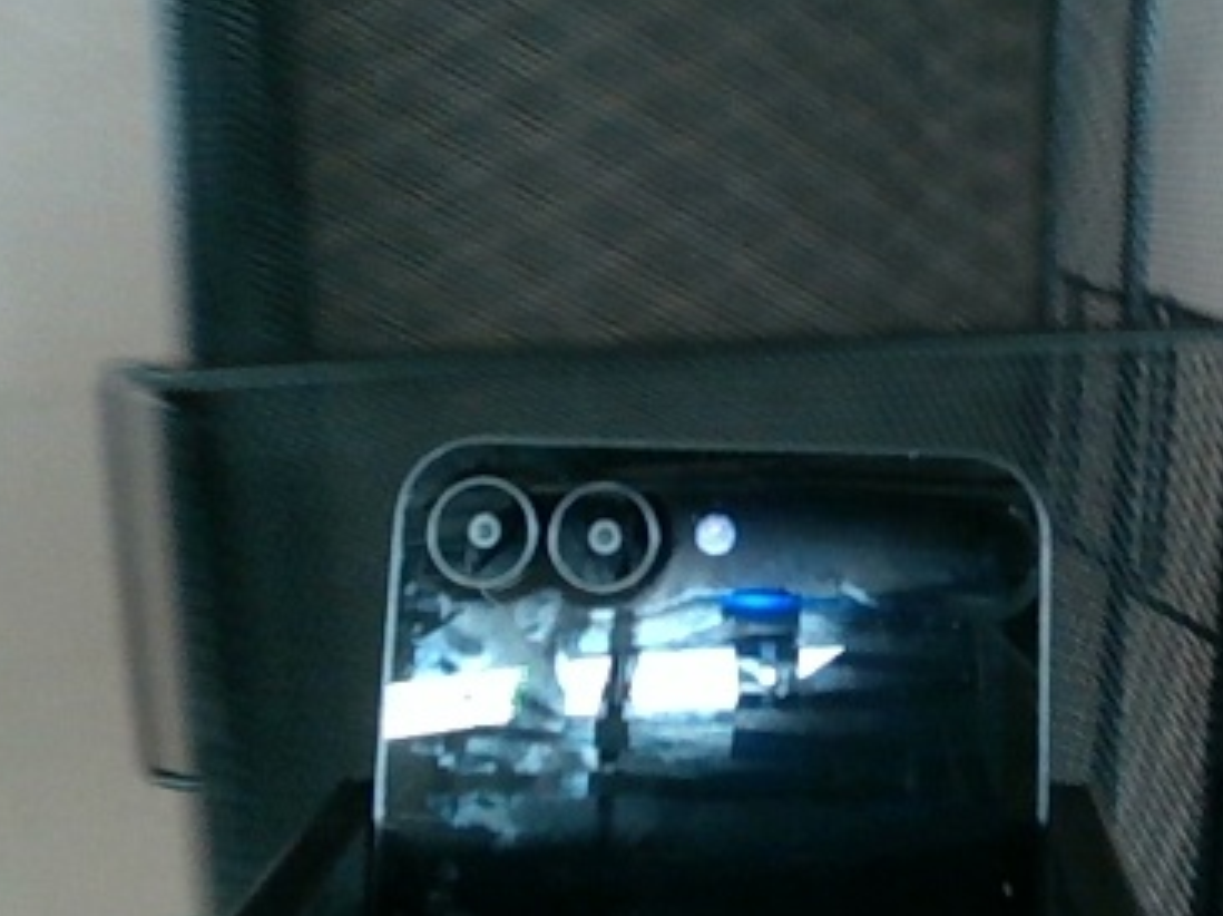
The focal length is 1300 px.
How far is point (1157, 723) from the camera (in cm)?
36.6
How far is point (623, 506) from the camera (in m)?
0.137
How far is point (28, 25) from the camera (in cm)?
35.5
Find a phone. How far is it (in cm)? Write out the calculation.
Position in the image: (710, 810)
Edge pixels: (377, 800), (1041, 818)
Apparent size = sqrt((1041 - 377)**2 + (818 - 800)**2) = 664 px
True size ~ 7.0 cm
Distance from the camera = focal length * true size / apparent size = 1300 * 7.0 / 664 = 13.7 cm
